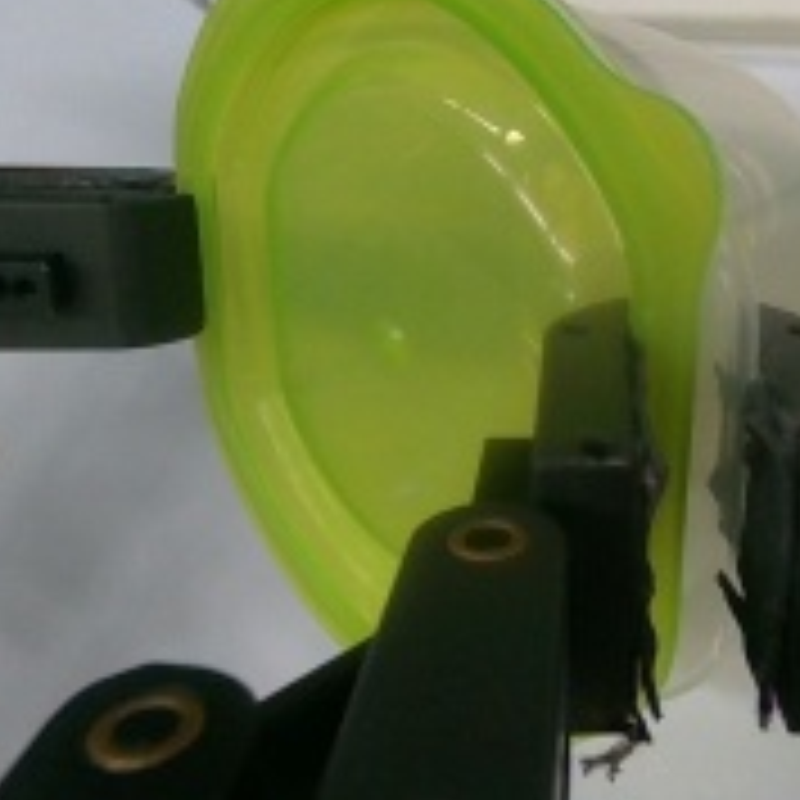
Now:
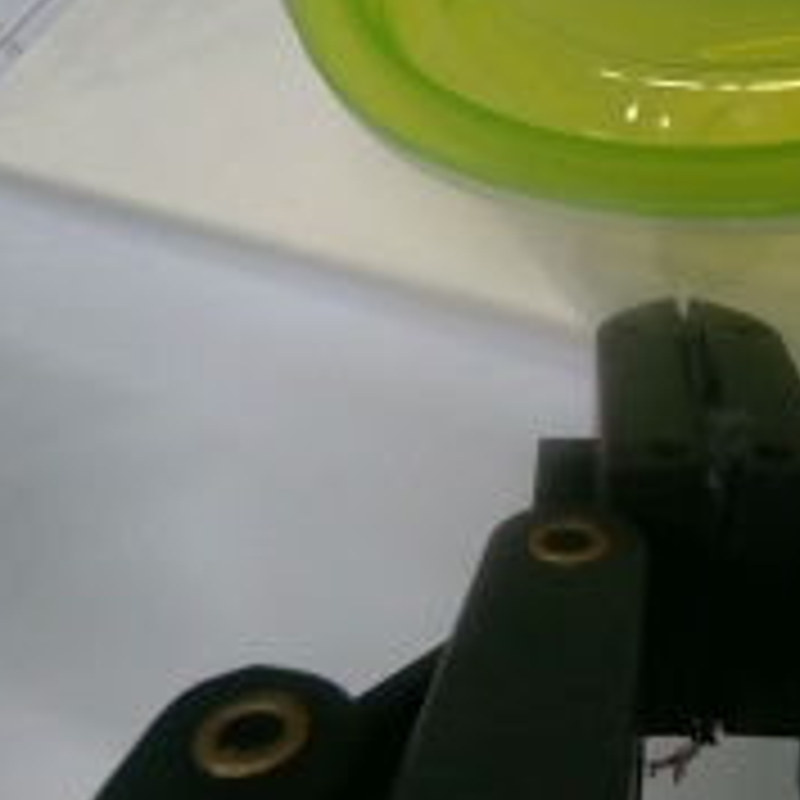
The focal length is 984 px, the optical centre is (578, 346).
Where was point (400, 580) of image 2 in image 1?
hidden
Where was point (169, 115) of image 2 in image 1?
out of view
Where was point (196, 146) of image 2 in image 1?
out of view
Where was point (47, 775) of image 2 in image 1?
hidden
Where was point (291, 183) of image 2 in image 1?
out of view
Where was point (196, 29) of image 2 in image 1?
out of view
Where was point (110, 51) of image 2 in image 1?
out of view
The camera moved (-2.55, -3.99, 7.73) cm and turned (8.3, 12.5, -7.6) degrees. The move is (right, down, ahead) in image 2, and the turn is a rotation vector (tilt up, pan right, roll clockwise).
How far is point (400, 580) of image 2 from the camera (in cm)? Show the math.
Same point in image 1: hidden, so can't triangulate
Depth ≈ 15.2 cm
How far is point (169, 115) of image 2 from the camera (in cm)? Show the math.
Same point in image 1: out of view, so can't triangulate
Depth ≈ 20.8 cm
